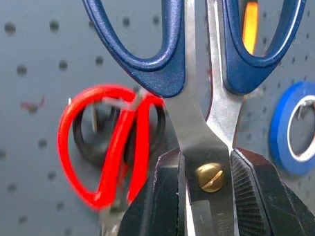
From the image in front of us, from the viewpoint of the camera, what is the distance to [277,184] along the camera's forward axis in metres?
0.07

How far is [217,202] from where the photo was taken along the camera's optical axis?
0.10 meters

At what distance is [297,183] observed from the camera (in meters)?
0.35

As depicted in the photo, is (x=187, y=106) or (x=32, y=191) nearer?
(x=187, y=106)

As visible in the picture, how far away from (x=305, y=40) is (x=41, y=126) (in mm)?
292

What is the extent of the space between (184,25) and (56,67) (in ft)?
0.43

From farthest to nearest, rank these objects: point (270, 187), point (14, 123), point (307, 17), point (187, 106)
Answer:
point (307, 17)
point (14, 123)
point (187, 106)
point (270, 187)

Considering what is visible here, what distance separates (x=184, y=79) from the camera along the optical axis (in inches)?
3.46

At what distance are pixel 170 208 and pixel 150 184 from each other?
1.1cm

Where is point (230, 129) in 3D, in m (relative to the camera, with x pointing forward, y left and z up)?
(0.096, -0.026, -0.004)

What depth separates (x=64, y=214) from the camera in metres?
0.22

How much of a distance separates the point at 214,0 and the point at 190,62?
0.02 meters

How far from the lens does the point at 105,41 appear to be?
0.08 meters

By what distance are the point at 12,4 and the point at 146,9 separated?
90 millimetres

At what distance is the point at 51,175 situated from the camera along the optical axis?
20.7 centimetres

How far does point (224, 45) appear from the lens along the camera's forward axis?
0.09 m

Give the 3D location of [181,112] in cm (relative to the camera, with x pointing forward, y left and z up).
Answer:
(9.2, -0.8, 0.2)

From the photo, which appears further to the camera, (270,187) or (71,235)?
(71,235)

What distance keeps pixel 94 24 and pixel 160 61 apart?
0.02 meters

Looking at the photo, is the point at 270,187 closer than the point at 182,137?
Yes

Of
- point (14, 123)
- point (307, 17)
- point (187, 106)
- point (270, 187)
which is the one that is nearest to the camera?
point (270, 187)

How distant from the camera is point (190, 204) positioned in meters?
0.10

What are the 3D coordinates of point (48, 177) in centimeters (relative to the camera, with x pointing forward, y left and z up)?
(20.7, 8.1, -4.5)
